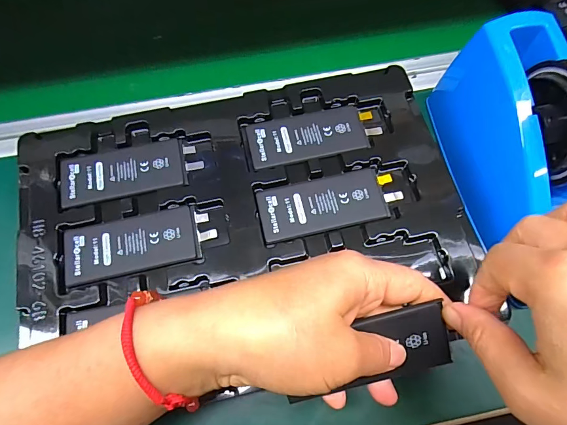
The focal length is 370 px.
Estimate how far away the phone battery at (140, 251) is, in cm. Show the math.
Edge pixels: (64, 260), (197, 232)
Physical size: about 10.2 cm
Apparent size = sqrt((197 - 64)^2 + (260 - 232)^2) = 136 px
Distance from the camera = focal length * physical size / apparent size = 370 * 10.2 / 136 = 27.7 cm
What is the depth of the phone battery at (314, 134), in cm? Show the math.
Edge pixels: (249, 149), (363, 126)
Physical size: about 9.7 cm
Apparent size = sqrt((363 - 249)^2 + (149 - 126)^2) = 116 px
Distance from the camera = focal length * physical size / apparent size = 370 * 9.7 / 116 = 30.9 cm
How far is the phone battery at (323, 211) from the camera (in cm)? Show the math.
Edge pixels: (259, 219), (382, 191)
Physical size: about 9.8 cm
Apparent size = sqrt((382 - 259)^2 + (219 - 191)^2) = 126 px
Distance from the camera = focal length * physical size / apparent size = 370 * 9.8 / 126 = 28.8 cm
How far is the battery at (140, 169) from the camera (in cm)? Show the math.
Edge pixels: (60, 189), (203, 161)
Physical size: about 11.7 cm
Apparent size = sqrt((203 - 60)^2 + (189 - 161)^2) = 146 px
Distance from the camera = focal length * physical size / apparent size = 370 * 11.7 / 146 = 29.7 cm
